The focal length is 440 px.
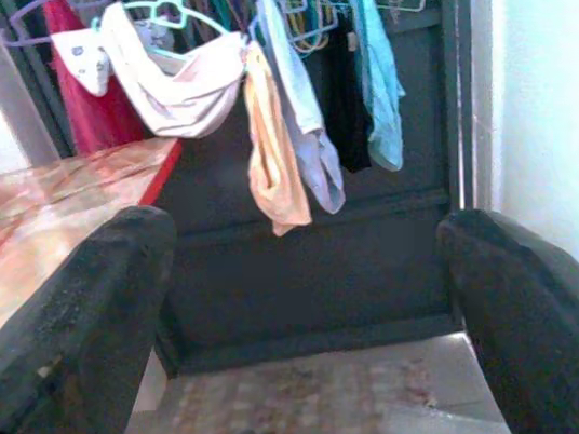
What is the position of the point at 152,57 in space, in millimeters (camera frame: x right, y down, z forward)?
(-192, -224, 604)

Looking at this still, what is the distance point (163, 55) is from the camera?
605 mm

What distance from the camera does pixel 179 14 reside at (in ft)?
1.957

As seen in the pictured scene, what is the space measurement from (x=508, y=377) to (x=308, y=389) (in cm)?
101.0

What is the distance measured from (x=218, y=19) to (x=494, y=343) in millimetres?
728

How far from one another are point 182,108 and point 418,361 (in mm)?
785

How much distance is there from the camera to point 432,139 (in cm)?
84.9

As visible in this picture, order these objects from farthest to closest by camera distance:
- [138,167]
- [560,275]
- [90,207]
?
[138,167], [90,207], [560,275]

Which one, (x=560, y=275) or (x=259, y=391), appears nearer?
(x=560, y=275)

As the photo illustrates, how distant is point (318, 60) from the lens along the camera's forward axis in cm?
73.7

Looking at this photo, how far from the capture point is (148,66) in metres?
0.597

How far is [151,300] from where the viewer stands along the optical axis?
0.281 feet

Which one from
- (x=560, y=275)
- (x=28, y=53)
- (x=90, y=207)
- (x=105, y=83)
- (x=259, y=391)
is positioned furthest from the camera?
(x=259, y=391)

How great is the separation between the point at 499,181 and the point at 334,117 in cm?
31.5

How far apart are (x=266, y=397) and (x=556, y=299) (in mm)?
1037

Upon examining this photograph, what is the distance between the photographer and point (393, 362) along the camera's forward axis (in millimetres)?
1039

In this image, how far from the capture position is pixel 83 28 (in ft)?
2.135

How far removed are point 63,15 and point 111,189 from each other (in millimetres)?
324

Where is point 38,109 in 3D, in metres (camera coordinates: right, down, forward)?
(-0.470, -0.201, 0.801)

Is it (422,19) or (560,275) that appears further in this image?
(422,19)

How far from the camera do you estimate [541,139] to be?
0.630 m

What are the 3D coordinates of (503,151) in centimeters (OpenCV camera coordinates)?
(36.4, -11.2, 74.9)

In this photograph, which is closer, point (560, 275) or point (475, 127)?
point (560, 275)
